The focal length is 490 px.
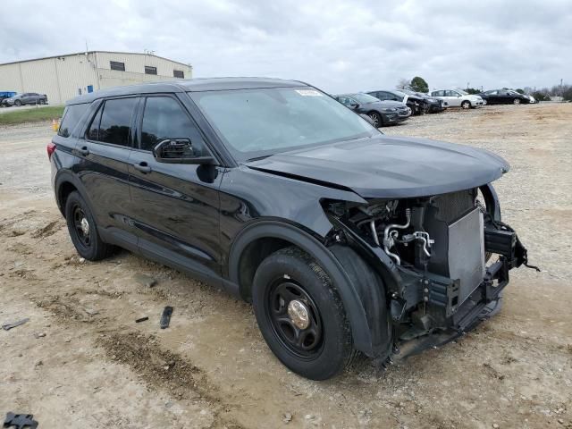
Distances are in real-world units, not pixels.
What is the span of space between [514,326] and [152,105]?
3.24m

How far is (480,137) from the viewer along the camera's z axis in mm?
14227

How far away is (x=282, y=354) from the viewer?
3.07 m

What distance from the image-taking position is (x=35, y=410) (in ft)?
9.37

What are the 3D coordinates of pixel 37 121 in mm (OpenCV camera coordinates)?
(-15764, -5936, 30938)

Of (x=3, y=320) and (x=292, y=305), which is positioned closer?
(x=292, y=305)

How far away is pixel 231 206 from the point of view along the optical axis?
316 cm

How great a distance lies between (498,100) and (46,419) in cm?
3829

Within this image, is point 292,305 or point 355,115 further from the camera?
point 355,115

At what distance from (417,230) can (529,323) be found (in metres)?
1.42

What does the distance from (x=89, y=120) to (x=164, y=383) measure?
297 cm

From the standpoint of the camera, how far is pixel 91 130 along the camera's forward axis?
482 centimetres

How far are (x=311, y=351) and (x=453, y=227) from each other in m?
1.12

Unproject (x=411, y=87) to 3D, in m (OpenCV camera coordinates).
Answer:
(15.24, -15.45, 59.06)

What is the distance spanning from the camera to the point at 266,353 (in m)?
3.31

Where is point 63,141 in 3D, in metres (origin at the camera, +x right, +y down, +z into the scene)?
(-2.39, -0.79, 5.25)

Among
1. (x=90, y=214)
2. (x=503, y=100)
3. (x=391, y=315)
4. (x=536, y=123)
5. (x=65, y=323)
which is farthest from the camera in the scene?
(x=503, y=100)

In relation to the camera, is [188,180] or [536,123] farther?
[536,123]

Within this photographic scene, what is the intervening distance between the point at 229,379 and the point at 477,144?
1137 cm

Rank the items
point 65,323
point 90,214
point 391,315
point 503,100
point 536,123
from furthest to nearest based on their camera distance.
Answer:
point 503,100 → point 536,123 → point 90,214 → point 65,323 → point 391,315

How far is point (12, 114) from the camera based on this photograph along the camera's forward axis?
34188 millimetres

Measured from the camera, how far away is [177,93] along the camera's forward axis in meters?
3.71

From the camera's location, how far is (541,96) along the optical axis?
55.3 metres
